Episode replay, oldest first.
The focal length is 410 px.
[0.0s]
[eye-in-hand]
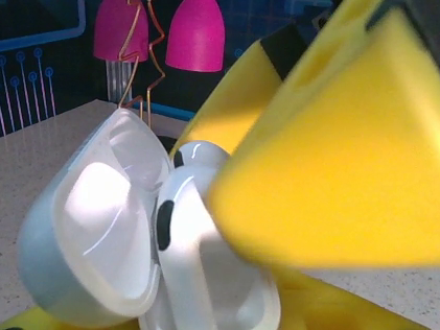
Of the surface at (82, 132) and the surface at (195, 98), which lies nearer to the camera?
the surface at (82, 132)
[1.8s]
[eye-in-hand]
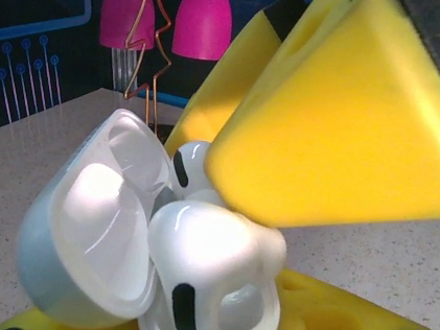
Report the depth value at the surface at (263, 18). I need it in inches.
5.2 in
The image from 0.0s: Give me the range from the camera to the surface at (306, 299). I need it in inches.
2.9 in
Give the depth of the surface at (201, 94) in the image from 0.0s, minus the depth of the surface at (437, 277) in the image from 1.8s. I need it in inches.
15.8 in
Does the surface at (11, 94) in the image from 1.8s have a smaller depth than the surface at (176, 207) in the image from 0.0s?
no
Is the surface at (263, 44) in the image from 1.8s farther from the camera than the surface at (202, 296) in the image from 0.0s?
yes
